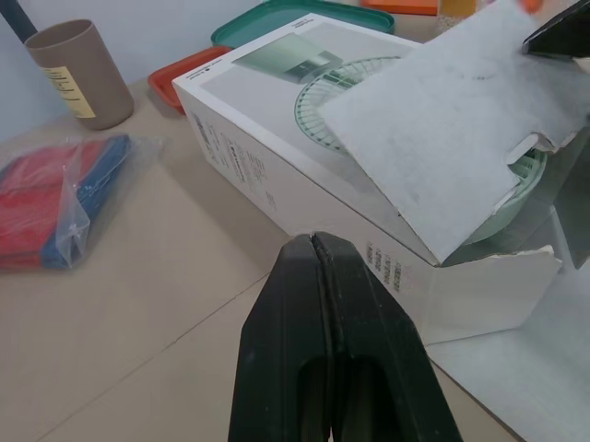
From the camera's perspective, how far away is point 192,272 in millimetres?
262

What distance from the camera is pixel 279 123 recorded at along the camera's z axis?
21.6 centimetres

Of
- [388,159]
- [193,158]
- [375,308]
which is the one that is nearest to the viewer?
[375,308]

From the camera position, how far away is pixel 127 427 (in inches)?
7.89

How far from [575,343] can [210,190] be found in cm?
27.0

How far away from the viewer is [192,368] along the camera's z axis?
8.53 inches

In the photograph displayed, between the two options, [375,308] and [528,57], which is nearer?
[375,308]

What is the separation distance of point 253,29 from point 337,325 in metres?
0.556

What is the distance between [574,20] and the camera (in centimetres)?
17.3

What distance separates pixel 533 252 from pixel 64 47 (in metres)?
0.418

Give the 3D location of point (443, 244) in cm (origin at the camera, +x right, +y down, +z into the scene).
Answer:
(5.5, 0.8, 13.5)

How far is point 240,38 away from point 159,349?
1.462 feet

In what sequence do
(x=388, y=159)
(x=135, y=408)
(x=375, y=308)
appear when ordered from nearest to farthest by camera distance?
1. (x=375, y=308)
2. (x=388, y=159)
3. (x=135, y=408)

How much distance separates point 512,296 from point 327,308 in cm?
14.8

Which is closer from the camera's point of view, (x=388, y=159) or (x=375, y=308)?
(x=375, y=308)

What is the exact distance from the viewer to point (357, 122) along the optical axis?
143 millimetres

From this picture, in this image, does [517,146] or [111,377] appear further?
[111,377]

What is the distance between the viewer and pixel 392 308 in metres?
0.067

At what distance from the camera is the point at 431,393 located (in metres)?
0.056

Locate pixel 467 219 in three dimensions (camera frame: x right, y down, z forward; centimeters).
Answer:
(6.7, -0.1, 14.1)

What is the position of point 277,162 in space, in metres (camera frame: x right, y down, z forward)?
(-0.010, -0.034, 0.207)

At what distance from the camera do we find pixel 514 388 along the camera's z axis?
0.182m

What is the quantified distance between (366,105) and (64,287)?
0.830 feet
